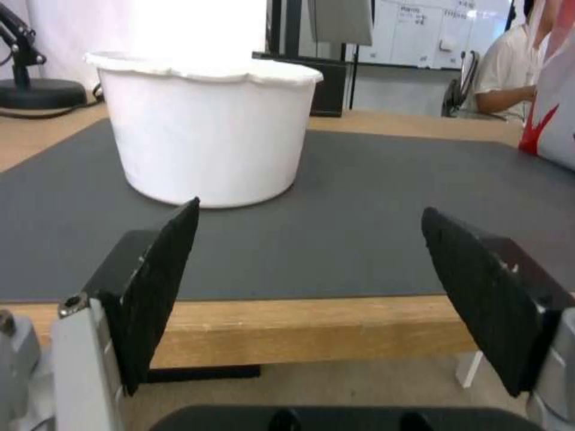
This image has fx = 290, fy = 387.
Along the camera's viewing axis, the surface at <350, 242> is 254 mm out.
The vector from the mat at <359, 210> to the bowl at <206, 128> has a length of 163 mm.
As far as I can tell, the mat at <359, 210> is 304 mm from the camera.
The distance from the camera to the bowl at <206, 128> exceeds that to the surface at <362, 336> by 58 mm.
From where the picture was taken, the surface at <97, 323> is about 73 mm away.
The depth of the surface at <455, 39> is 2829 mm.
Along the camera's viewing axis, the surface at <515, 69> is 1818 mm out.
